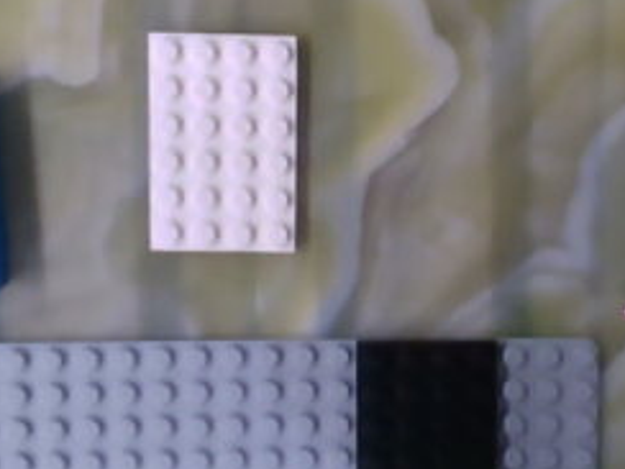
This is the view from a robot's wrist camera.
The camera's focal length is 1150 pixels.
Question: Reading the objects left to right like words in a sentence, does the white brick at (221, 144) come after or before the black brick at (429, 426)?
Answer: before

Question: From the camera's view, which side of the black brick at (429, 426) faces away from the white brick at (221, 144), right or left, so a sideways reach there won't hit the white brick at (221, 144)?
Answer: right

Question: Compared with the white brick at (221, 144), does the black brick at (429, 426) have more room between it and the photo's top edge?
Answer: yes

